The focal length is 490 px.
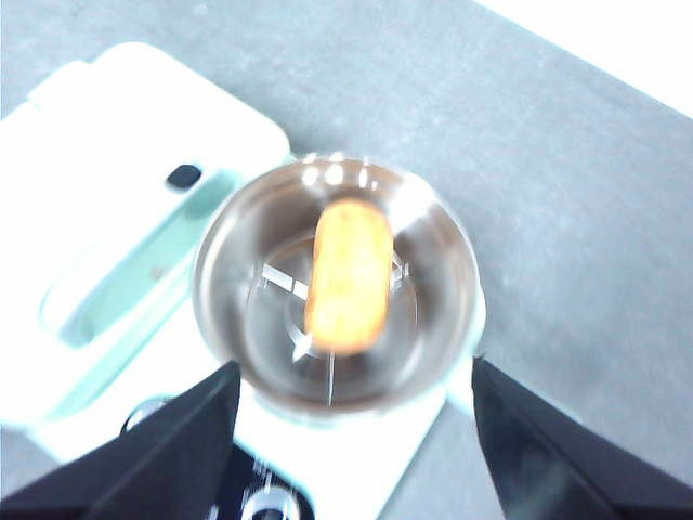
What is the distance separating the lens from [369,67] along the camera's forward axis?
0.50 meters

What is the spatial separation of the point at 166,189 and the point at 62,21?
33.3cm

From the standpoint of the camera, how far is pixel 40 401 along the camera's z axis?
0.28 metres

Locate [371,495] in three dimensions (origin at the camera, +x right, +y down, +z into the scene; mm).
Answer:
(10, 147, 304)

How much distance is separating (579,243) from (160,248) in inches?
13.99

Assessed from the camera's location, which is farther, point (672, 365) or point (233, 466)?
point (672, 365)

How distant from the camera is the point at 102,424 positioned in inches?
11.97

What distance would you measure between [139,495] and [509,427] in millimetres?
67

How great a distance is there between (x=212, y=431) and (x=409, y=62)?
0.48 m

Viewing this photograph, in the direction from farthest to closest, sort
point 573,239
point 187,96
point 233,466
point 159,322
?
point 573,239
point 187,96
point 159,322
point 233,466

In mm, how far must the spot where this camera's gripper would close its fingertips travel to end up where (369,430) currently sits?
211

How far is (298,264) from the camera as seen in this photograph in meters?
0.32

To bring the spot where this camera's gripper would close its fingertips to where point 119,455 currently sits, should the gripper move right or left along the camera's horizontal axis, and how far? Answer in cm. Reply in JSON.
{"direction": "left", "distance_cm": 3.9}

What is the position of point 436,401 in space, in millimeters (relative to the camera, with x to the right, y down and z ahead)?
(55, 97, 331)

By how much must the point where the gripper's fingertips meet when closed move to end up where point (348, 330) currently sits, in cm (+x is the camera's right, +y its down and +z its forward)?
(-0.5, 1.0, 14.1)

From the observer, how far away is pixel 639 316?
1.395 ft

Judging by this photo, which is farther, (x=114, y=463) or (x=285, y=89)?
(x=285, y=89)

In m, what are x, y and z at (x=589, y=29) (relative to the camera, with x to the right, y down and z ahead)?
(0.244, -0.238, 0.510)

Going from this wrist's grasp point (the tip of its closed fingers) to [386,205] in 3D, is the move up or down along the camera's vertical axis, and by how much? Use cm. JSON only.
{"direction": "up", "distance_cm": 6.2}

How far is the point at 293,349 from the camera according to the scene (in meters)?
0.29

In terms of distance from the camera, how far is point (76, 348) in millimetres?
285

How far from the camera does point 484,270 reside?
42.9cm

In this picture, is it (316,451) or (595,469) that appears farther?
(316,451)

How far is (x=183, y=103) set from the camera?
14.15 inches

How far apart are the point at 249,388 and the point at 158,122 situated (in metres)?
0.22

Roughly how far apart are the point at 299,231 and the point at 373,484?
0.545 ft

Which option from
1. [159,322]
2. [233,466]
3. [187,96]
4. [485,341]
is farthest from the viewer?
[485,341]
